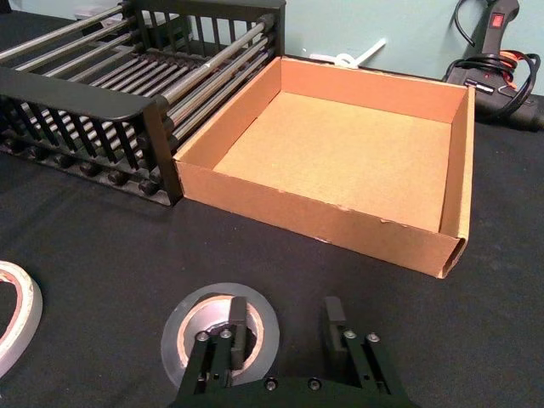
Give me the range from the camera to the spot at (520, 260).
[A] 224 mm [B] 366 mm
[A] 224 mm
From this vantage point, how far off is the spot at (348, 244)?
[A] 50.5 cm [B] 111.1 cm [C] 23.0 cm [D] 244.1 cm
[C] 23.0 cm
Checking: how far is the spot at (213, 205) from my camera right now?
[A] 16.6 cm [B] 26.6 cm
[B] 26.6 cm
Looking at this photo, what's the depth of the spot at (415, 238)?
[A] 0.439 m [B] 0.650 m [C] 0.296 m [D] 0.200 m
[D] 0.200 m
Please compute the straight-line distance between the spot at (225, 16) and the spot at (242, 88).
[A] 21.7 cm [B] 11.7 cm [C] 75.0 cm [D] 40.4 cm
[B] 11.7 cm
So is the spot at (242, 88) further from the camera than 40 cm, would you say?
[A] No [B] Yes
[A] No
